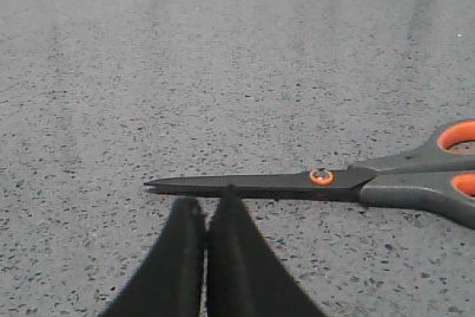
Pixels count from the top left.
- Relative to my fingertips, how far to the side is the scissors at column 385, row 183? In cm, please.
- 8.0cm right
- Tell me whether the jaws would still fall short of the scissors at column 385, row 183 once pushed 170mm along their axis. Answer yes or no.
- No
